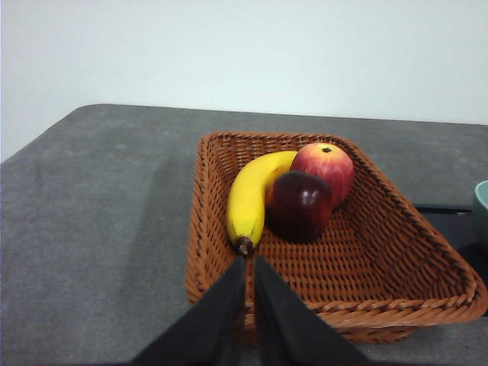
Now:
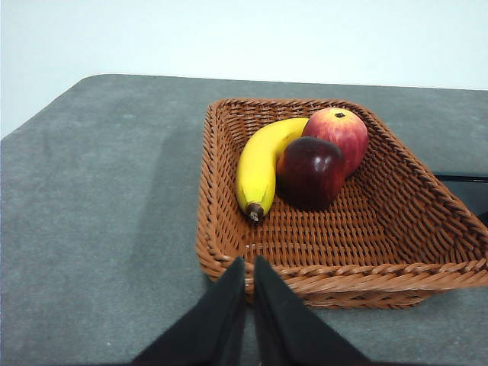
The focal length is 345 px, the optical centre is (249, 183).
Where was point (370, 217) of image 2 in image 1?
[357, 250]
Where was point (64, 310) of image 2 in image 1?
[51, 346]
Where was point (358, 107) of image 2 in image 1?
[345, 142]
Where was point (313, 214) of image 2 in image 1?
[302, 246]
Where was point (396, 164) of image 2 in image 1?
[381, 198]
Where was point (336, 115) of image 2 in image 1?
[323, 150]
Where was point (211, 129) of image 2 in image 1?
[202, 162]
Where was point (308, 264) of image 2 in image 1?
hidden
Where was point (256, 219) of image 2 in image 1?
[245, 252]
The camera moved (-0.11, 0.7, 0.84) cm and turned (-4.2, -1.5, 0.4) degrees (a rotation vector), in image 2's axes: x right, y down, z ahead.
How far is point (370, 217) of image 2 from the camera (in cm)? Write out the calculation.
Same point in image 1: (357, 250)
Lens distortion: small
Corrected for the turn = (357, 250) rotated by (4.2, 1.5, -0.4) degrees = (366, 224)
Parallax in y = 224 - 217 = 7 px, too small to triangulate
Depth ~ 32.5 cm
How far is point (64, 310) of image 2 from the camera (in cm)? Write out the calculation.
Same point in image 1: (51, 346)
Lens distortion: small
Corrected for the turn = (51, 346) rotated by (4.2, 1.5, -0.4) degrees = (70, 315)
Parallax in x = 70 - 64 = 6 px, too small to triangulate
Depth ~ 23.6 cm
